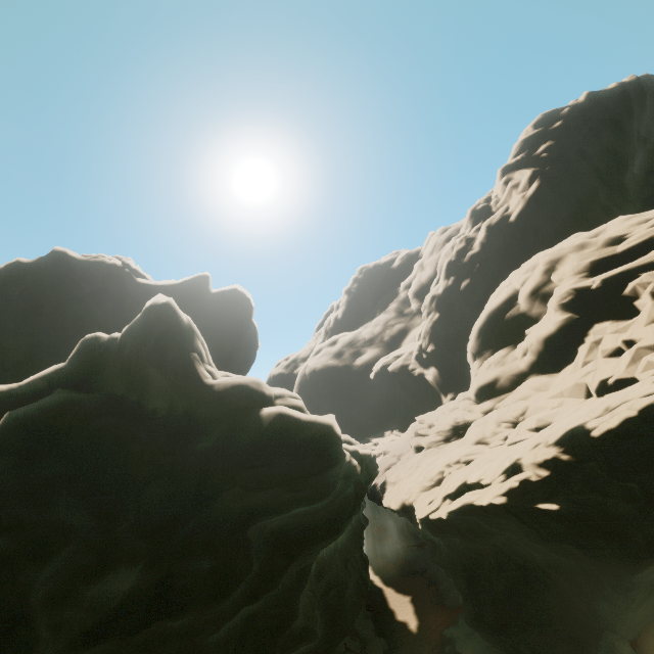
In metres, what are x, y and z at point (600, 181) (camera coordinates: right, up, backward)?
(33.49, 17.84, -40.06)

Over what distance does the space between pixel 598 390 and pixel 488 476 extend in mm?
7976

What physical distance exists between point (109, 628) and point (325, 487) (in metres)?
4.78

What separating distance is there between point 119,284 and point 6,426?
37.4 m

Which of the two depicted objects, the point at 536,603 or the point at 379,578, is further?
the point at 379,578

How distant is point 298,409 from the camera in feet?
28.9

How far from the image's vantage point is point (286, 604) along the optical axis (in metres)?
10.8

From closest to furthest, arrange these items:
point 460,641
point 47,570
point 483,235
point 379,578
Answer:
1. point 47,570
2. point 460,641
3. point 379,578
4. point 483,235

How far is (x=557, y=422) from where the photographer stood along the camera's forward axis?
51.8ft

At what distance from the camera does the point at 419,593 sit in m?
30.4

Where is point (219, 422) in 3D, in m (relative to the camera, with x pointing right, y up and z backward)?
(-2.65, -2.35, -8.03)

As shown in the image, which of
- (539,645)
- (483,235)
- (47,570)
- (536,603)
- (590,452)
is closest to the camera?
(47,570)

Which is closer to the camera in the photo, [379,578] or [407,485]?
[407,485]

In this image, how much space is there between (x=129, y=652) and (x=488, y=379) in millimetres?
26953

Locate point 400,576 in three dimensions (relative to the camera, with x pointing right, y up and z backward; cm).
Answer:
(779, -2665, -3488)

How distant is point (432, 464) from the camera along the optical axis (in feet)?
78.2

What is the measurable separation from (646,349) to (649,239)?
776 cm

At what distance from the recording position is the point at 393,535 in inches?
1670

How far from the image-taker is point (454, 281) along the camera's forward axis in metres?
49.4

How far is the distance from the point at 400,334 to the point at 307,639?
205 ft

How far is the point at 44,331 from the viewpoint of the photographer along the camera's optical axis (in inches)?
1325

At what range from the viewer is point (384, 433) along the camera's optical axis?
5356 centimetres
